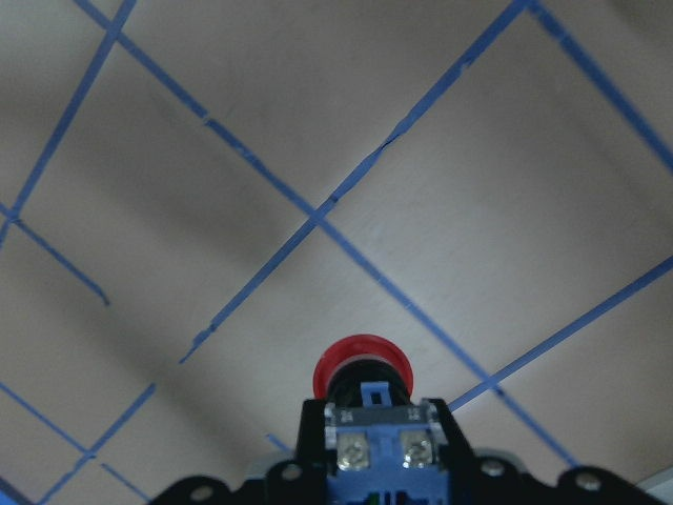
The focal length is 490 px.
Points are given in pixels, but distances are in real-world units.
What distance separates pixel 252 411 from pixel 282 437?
0.047 metres

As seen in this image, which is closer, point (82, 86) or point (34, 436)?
point (82, 86)

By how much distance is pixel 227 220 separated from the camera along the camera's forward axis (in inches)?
18.65

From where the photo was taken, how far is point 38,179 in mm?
500

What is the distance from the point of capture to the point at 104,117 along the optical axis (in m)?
0.460

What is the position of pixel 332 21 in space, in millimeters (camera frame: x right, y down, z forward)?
(-4, -183, 384)

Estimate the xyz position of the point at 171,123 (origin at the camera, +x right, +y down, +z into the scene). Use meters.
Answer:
(-0.152, -0.119, 0.448)

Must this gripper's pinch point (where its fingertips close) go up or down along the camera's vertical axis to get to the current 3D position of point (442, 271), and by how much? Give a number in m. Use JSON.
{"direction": "up", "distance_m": 0.041}

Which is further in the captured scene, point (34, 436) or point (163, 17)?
point (34, 436)

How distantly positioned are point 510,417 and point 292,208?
0.305 m

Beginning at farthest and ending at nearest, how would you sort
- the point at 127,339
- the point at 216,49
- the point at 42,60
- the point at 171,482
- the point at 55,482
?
1. the point at 55,482
2. the point at 171,482
3. the point at 127,339
4. the point at 42,60
5. the point at 216,49

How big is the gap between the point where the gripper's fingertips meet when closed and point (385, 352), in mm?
48

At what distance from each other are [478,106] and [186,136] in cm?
25.8

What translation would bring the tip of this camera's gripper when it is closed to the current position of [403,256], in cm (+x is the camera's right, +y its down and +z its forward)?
(4.9, -5.6, 29.1)

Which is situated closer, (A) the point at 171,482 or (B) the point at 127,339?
(B) the point at 127,339

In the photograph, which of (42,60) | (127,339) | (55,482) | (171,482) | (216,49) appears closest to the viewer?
(216,49)

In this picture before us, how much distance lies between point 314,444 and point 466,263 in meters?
0.338

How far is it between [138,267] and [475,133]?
363 millimetres

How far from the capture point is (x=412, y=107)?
0.398 meters

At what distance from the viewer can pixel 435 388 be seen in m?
0.503

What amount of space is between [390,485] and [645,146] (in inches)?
14.25

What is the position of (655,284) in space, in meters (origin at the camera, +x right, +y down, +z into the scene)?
(0.271, 0.026, 0.414)

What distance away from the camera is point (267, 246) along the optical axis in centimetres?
47.6

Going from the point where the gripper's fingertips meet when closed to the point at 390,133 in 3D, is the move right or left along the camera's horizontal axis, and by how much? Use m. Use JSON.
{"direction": "right", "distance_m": 0.032}

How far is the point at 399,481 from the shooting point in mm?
126

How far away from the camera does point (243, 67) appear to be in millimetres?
413

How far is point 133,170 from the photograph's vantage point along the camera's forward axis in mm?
475
